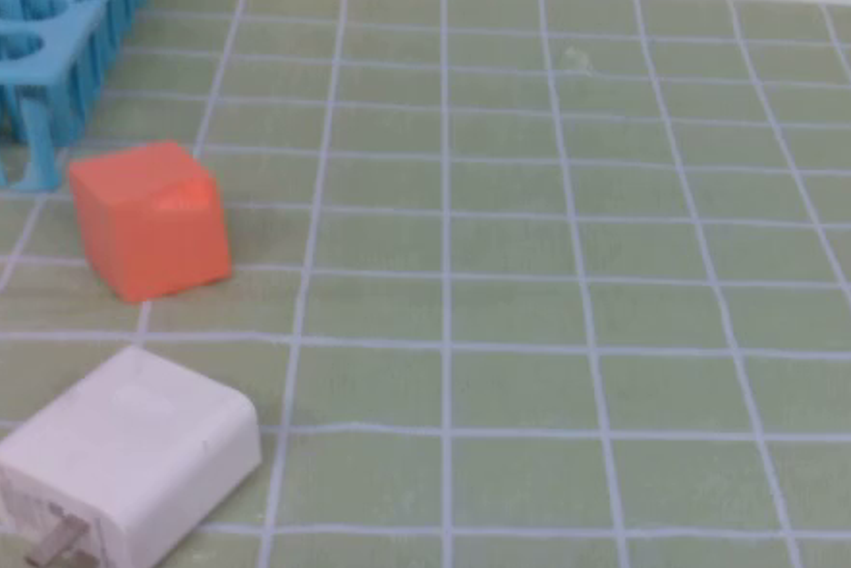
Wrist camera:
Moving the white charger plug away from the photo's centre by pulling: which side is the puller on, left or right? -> left
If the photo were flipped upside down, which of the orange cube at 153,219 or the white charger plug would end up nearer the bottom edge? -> the orange cube
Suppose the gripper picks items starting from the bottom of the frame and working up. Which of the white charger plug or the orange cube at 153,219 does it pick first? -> the white charger plug
